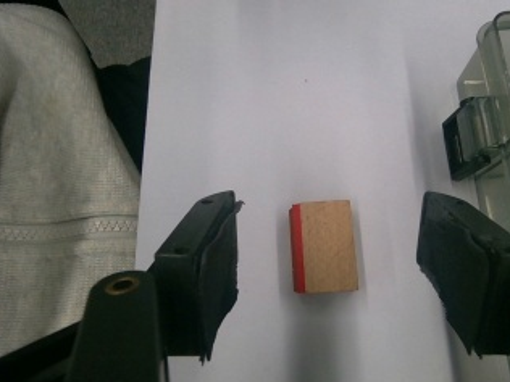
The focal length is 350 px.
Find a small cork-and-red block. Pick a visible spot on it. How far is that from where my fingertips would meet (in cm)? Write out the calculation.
Where the fingertips would meet: at (327, 213), depth: about 11.2 cm
Small cork-and-red block: at (325, 245), depth: about 13.6 cm
Ahead = object depth - fingertip depth = 13.6 - 11.2 = 2.4 cm
Right of the fingertips: about 0.1 cm
Down from the fingertips: about 1.4 cm
Straight-line distance = sqrt(ahead^2 + right^2 + down^2) = sqrt(2.4^2 + 0.1^2 + 1.4^2) = 2.8 cm
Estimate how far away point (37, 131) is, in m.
0.197
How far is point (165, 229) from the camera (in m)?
0.158
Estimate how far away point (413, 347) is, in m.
0.140
